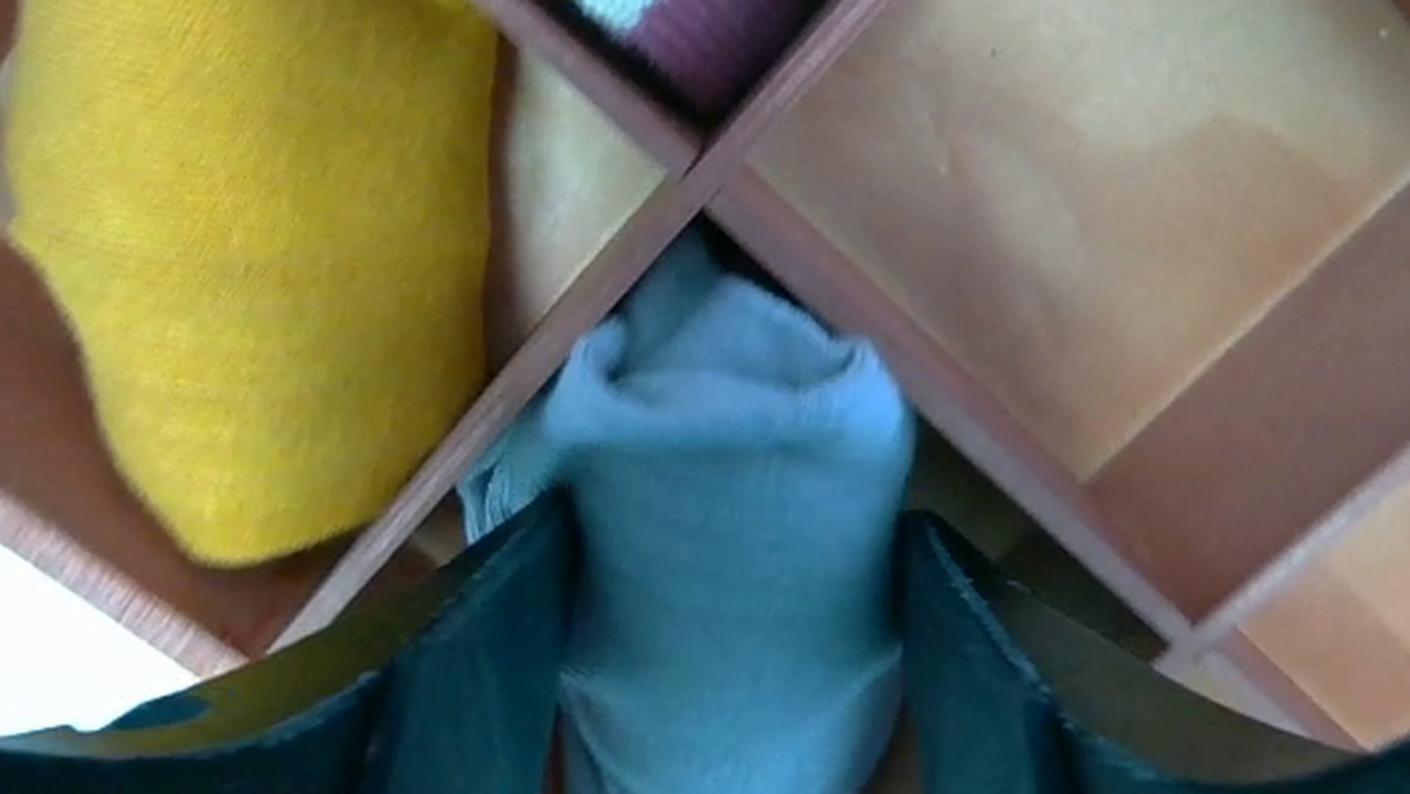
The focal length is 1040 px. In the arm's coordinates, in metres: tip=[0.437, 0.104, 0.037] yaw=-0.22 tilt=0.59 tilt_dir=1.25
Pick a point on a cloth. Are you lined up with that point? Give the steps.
Cloth: at (253, 104)
Spot straight below the gripper: (735, 528)
Offset right in the picture ≈ -0.051 m
Offset up in the picture ≈ 0.059 m
Picture right, in the arm's axes = (cos(yaw), sin(yaw)) = (cos(-0.22), sin(-0.22)) = (0.976, -0.218)
Picture up, in the arm's axes = (-sin(yaw), cos(yaw)) = (0.218, 0.976)
Move = offset right × picture right + offset up × picture up = -0.051 × (0.976, -0.218) + 0.059 × (0.218, 0.976) = (-0.037, 0.069) m
New position = tip + move = (0.437, 0.104) + (-0.037, 0.069) = (0.400, 0.173) m
Distance to move = √((-0.037)² + 0.069²) = 0.078 m
Lined up (within 0.02 m)? 0.078 ≥ 0.02, so no
